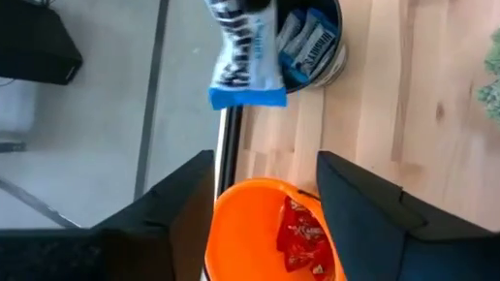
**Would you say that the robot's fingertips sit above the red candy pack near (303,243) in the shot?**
yes

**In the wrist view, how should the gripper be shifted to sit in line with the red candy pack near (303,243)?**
7.5 cm to the right; 25.2 cm down

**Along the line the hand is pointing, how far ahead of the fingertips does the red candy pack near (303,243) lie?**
23.1 cm

